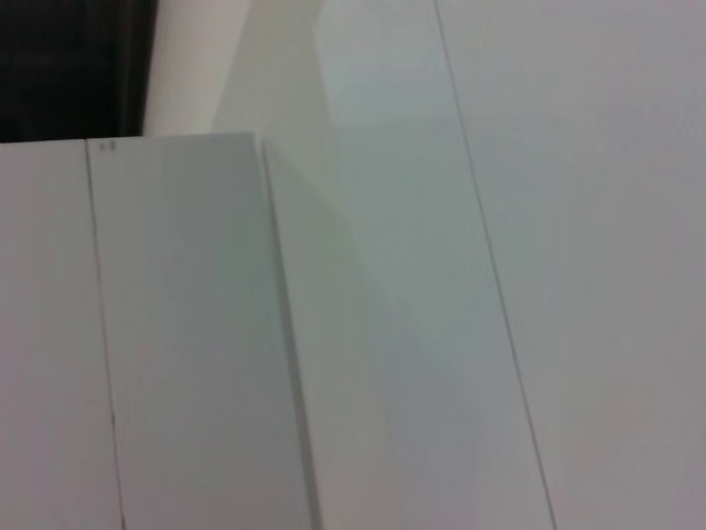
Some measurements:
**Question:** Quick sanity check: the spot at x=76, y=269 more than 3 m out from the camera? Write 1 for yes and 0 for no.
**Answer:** 0

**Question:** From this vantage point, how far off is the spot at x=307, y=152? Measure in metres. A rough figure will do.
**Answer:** approximately 1.10 m

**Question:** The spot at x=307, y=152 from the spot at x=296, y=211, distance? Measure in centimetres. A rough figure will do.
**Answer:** approximately 13 cm

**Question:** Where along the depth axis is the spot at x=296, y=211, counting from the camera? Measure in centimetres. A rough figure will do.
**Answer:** approximately 119 cm

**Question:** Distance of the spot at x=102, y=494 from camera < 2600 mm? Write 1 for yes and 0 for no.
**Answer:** 1

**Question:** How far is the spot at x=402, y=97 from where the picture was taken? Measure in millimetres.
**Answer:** approximately 782 mm

